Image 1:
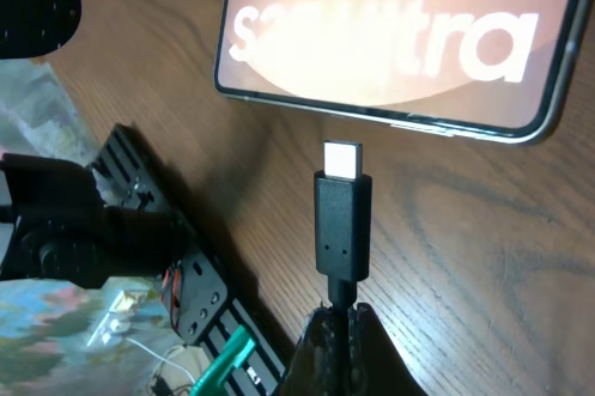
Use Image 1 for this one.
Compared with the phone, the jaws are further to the left in the image.
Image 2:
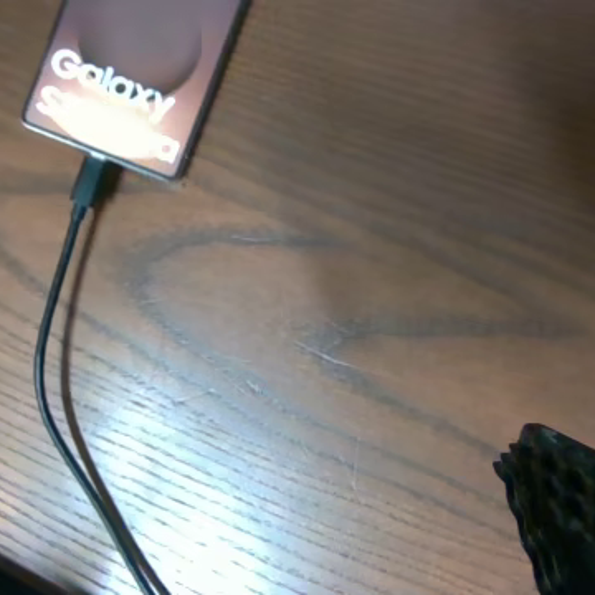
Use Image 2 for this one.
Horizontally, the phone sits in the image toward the left.
